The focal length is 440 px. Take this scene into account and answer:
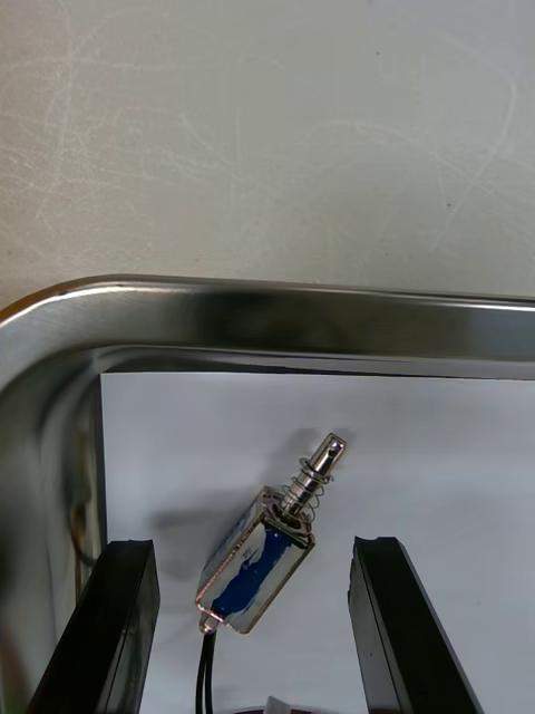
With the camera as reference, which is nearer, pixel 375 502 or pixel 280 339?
pixel 280 339

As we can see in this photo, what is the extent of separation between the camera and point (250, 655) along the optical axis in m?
0.13

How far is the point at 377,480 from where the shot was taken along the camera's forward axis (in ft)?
0.39

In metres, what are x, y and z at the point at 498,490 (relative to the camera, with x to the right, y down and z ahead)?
(0.069, 0.041, 0.124)

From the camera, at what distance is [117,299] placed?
7.2 centimetres

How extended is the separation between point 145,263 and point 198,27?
50 mm

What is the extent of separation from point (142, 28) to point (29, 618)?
0.421 feet

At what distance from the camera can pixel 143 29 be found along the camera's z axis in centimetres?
8.9

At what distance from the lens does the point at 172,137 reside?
9.4cm

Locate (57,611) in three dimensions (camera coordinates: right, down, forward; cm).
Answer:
(-4.7, 6.3, 10.3)

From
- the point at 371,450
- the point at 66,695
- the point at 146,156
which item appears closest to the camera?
the point at 66,695

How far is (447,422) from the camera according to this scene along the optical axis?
0.12 m

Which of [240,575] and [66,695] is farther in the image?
[240,575]

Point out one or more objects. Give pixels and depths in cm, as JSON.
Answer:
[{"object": "metal tray", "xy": [279, 319], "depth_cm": 7.5}]

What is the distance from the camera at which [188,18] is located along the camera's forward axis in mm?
89

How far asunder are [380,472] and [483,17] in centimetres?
11.0

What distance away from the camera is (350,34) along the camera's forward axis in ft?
0.30

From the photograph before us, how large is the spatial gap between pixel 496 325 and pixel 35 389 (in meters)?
0.09
